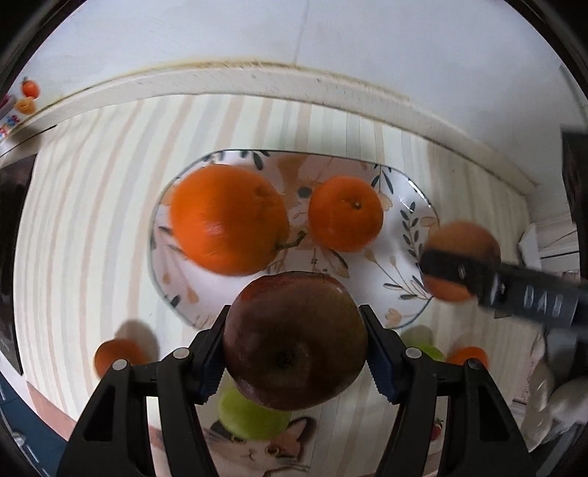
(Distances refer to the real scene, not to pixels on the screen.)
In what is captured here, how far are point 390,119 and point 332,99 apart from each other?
81mm

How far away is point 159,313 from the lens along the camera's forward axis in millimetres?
180

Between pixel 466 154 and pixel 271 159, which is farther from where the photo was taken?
pixel 466 154

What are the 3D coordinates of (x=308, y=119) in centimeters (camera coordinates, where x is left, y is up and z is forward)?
(-1.5, 14.7, 22.6)

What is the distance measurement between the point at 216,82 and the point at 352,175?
0.623 feet

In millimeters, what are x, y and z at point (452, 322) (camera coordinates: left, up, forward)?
(-198, -93, 223)

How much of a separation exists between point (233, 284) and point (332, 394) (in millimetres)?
131

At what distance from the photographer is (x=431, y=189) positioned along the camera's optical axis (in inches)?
9.43

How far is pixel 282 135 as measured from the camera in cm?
21.8

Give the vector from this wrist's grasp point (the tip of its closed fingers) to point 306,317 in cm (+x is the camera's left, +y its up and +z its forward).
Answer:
(-0.4, 1.0, -5.1)

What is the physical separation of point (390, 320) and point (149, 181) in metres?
0.276

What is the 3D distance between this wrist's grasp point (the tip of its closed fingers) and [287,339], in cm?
5.4

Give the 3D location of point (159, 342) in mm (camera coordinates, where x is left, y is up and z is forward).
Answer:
(132, -91, 176)

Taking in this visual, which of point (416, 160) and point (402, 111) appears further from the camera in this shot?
point (416, 160)

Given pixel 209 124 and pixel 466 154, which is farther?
pixel 466 154

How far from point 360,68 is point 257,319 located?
25.3cm

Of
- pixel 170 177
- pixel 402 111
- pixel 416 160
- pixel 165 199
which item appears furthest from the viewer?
pixel 416 160

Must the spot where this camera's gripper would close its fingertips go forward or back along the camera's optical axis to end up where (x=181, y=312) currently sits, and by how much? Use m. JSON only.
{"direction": "forward", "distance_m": 0.027}

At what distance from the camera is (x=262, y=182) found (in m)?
0.136

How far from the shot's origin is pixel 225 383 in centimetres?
18.1

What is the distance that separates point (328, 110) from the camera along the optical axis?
23.1 centimetres

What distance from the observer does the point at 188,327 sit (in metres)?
0.183

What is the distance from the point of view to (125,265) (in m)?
0.179

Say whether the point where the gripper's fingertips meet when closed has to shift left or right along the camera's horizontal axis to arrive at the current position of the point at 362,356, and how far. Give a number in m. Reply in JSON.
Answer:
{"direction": "right", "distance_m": 0.028}

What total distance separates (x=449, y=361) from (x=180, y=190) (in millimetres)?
327

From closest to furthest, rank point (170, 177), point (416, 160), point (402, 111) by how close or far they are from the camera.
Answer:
point (170, 177), point (402, 111), point (416, 160)

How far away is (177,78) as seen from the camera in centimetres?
17.9
